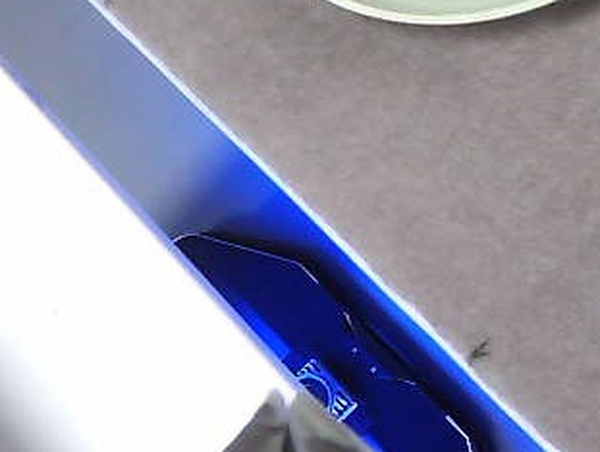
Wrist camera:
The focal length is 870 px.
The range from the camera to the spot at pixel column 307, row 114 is 35.4 cm.
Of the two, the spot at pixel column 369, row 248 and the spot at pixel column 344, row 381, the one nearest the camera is the spot at pixel column 369, row 248.
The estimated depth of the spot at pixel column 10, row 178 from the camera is 37.7 cm.
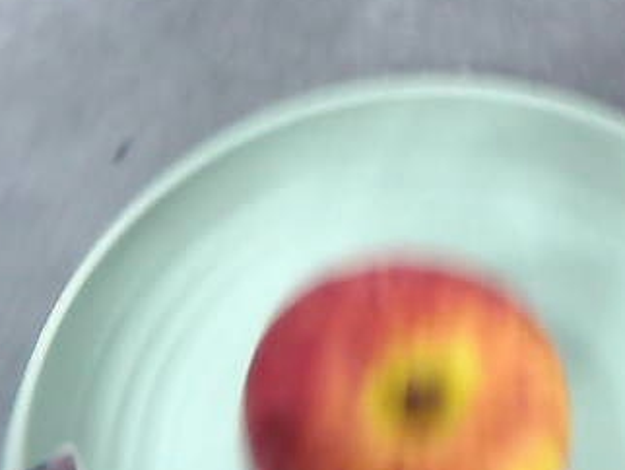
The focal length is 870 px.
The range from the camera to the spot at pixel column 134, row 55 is 27.5 cm.
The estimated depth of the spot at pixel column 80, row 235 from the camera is 25.7 cm.
